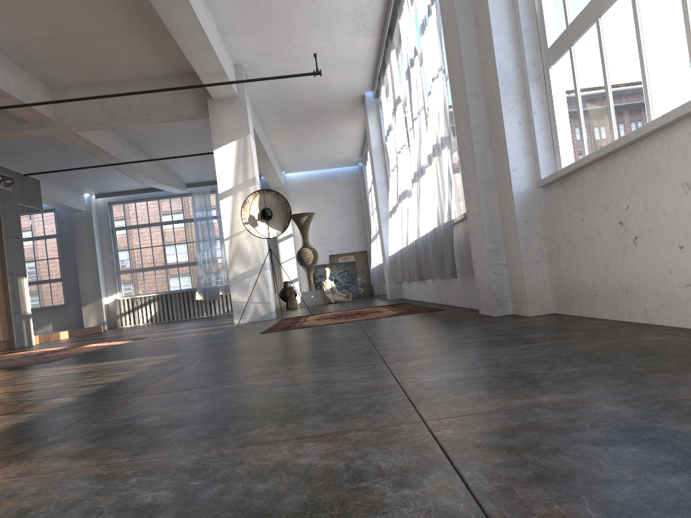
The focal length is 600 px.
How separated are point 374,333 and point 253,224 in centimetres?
505

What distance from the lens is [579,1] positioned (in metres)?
3.29

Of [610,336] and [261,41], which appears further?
[261,41]

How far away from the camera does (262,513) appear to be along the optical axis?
3.12 ft

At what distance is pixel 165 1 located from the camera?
20.0ft

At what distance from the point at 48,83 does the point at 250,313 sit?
462cm

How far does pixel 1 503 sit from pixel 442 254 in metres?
4.71

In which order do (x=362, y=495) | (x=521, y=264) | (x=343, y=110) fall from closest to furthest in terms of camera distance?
(x=362, y=495) → (x=521, y=264) → (x=343, y=110)

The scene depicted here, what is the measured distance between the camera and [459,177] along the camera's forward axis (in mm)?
5960

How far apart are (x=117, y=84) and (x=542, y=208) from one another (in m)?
7.80

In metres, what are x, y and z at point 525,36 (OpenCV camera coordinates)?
(1.01, -1.54, 3.90)

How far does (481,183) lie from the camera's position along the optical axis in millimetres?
4315

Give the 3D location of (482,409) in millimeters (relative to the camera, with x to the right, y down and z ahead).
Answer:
(277, 339, 1477)

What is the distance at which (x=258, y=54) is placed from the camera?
893 cm

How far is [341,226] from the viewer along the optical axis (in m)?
18.2

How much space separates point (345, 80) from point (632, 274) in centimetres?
858

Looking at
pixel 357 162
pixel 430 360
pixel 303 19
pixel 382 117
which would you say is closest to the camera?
pixel 430 360

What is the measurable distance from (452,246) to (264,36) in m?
4.70

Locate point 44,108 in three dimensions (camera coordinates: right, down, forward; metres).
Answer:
(-4.89, -2.45, 8.94)

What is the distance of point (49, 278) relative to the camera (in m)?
17.6

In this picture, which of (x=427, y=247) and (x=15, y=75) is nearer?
(x=427, y=247)

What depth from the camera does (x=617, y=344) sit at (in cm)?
224
